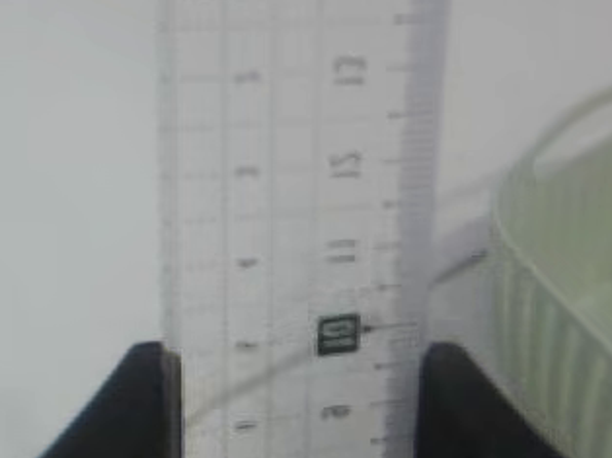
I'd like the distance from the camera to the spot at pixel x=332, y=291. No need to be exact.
Estimated at 12 cm.
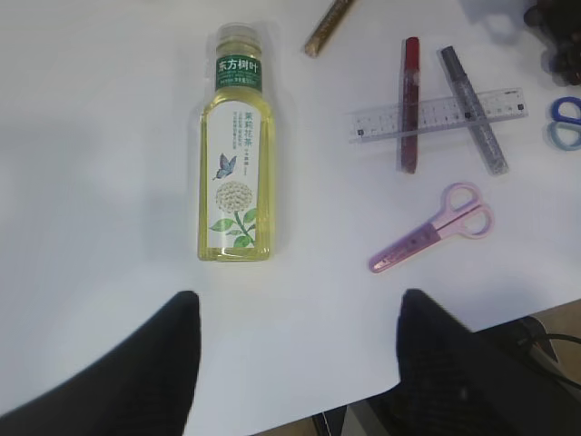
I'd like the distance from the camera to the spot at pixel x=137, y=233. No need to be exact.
Estimated at 40 cm.
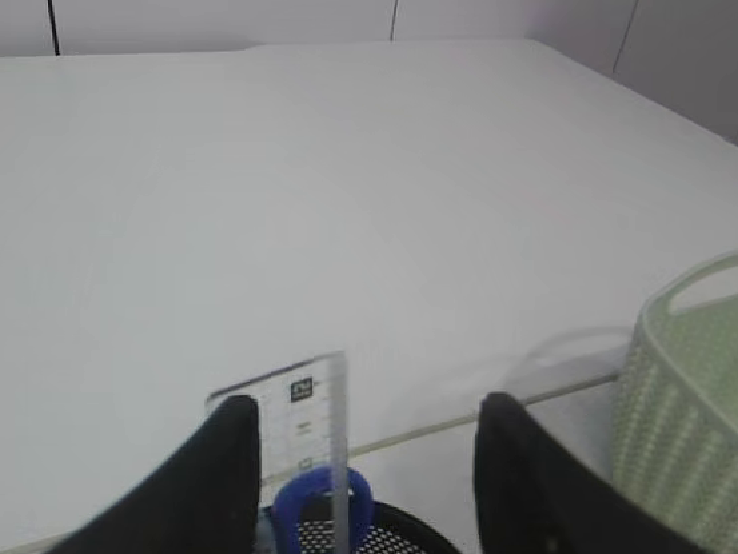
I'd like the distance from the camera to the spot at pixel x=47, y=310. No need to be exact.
Estimated at 36 cm.
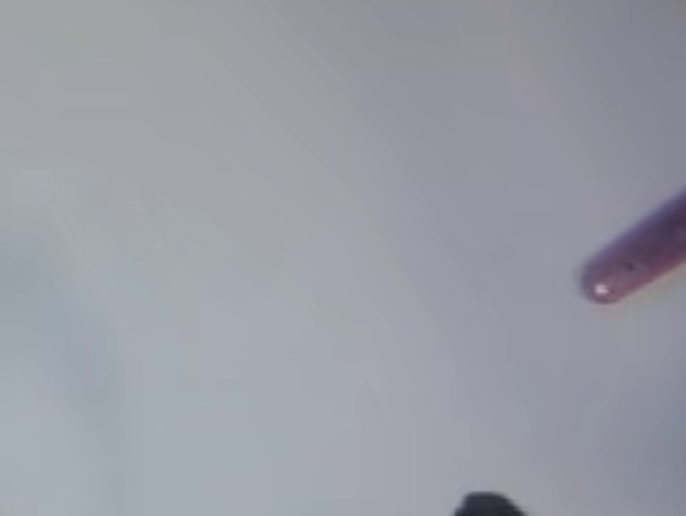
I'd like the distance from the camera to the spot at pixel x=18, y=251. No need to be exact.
Estimated at 37 cm.
